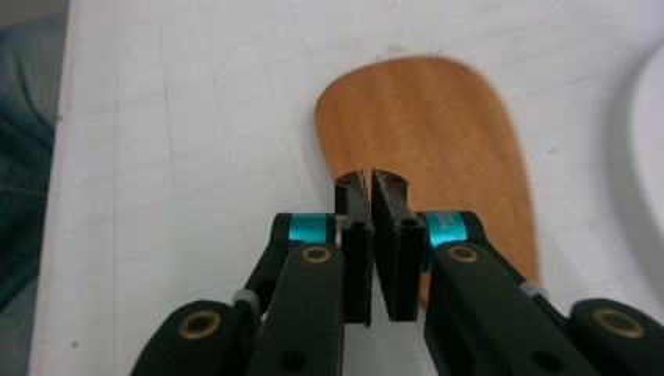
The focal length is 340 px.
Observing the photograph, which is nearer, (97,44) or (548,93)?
(548,93)

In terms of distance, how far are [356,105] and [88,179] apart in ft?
0.377

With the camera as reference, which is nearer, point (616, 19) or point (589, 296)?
point (589, 296)

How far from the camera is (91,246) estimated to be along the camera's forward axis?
126mm

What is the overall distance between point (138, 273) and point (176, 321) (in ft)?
0.267

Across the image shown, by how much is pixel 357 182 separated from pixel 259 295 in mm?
42

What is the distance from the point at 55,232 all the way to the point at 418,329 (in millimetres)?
138

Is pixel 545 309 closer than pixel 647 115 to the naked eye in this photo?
Yes

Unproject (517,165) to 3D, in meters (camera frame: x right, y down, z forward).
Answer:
(0.068, -0.008, 0.124)

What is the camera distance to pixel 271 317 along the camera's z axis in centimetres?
5.1

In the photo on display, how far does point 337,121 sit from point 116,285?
10.0cm

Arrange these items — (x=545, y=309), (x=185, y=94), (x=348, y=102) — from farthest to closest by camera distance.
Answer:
(x=185, y=94) → (x=348, y=102) → (x=545, y=309)

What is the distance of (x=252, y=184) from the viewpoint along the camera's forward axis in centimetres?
13.4

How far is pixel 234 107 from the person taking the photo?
154mm

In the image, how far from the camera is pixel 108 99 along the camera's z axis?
0.162 meters

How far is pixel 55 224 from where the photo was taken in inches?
5.18

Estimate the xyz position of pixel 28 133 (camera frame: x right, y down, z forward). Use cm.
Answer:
(-22.6, -4.0, 25.2)

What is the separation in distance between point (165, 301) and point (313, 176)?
0.068 metres

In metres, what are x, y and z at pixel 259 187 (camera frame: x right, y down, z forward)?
(-0.029, 0.000, 0.134)

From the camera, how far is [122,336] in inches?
4.33

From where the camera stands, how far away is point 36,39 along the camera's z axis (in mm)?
282

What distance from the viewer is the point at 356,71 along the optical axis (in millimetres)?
154

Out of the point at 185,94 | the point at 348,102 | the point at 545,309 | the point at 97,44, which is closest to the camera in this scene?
the point at 545,309
